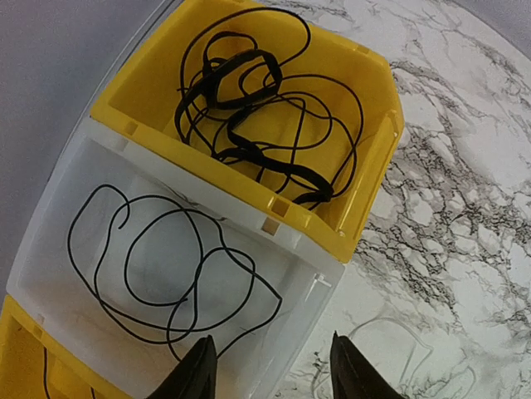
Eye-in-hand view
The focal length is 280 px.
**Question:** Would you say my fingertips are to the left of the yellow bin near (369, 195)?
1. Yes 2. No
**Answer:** 1

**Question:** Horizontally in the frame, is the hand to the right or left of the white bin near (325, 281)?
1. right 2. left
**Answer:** 2

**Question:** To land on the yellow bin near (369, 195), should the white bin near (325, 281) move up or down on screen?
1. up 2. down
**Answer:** 1

